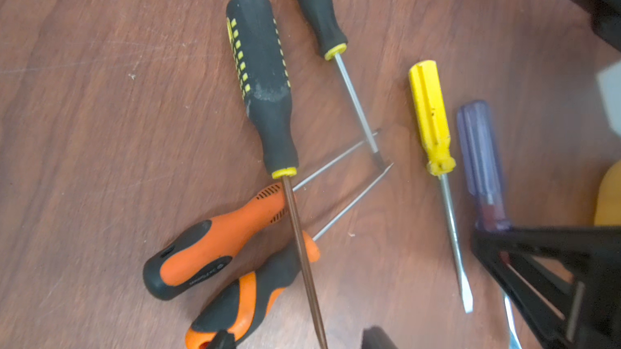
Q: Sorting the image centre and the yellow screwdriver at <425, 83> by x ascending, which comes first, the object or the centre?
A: The centre
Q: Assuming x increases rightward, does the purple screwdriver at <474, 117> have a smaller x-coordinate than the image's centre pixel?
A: No
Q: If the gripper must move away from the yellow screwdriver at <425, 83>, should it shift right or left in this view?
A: Left
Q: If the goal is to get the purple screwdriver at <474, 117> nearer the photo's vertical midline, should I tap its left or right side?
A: Right
